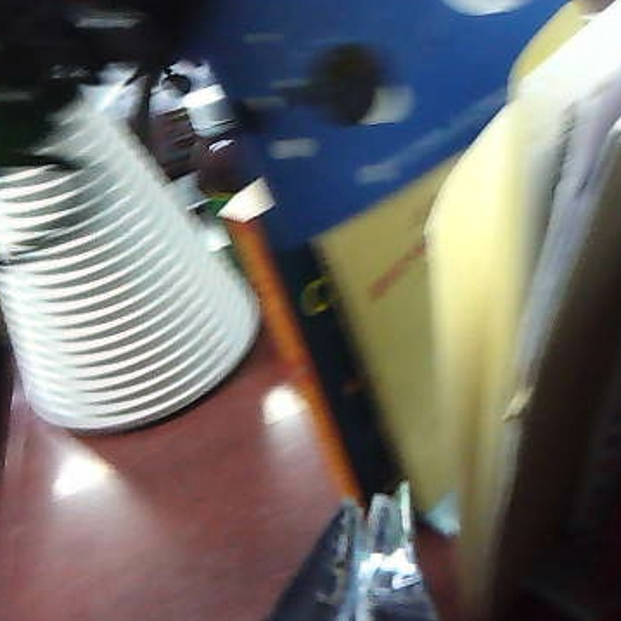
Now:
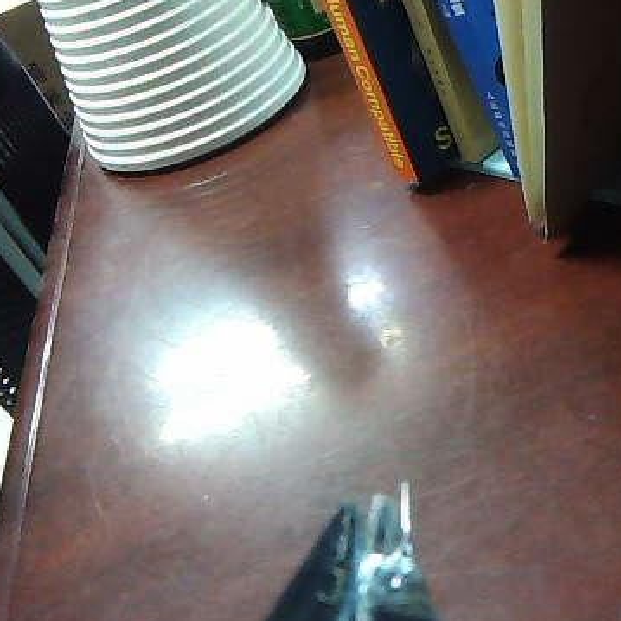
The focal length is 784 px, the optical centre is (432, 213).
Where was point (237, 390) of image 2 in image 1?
out of view
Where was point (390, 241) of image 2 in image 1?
hidden
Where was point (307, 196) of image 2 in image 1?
[256, 508]
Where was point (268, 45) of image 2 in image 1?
[228, 311]
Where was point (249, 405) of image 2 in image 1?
out of view
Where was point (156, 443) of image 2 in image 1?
out of view
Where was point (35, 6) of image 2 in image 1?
out of view
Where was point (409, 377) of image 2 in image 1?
out of view
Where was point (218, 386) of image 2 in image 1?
out of view
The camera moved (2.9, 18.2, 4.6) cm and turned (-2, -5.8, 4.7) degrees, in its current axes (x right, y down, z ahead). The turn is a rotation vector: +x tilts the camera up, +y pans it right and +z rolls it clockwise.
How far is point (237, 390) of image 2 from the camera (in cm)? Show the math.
Match in image 1: out of view, so can't triangulate
Depth: about 34.3 cm
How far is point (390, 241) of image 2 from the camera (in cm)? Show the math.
Match in image 1: hidden, so can't triangulate
Depth: about 39.7 cm
